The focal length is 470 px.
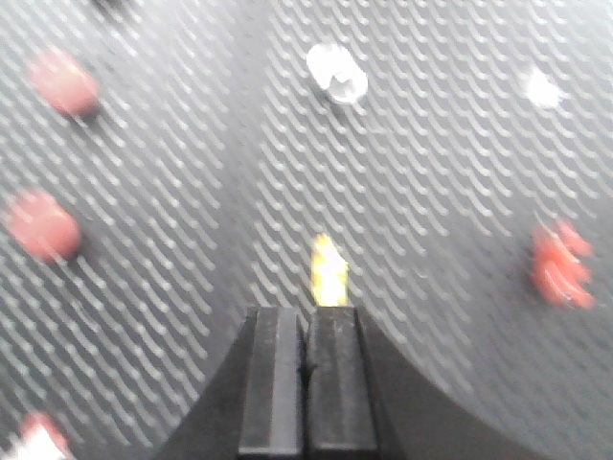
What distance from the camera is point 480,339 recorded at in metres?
0.352

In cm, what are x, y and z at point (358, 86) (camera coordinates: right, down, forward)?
(4.2, -10.3, 38.4)

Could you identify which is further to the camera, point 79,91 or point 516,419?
point 79,91

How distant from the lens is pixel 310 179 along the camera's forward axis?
375 mm

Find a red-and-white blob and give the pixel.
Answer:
(37, 433)

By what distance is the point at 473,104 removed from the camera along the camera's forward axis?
0.386 metres

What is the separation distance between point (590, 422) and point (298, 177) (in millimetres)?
278

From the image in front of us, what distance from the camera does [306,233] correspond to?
1.199 feet

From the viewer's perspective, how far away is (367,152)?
37.9cm

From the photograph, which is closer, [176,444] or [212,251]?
[176,444]

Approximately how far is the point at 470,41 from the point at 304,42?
13.8cm

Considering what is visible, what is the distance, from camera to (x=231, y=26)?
0.398m

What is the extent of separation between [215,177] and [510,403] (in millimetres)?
274

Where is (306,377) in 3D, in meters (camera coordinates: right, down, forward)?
(0.000, 0.030, 0.088)

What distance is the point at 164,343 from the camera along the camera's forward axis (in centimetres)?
35.0

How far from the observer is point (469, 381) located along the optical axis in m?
0.347

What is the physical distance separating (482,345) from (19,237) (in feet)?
1.125

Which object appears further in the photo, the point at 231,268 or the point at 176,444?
the point at 231,268
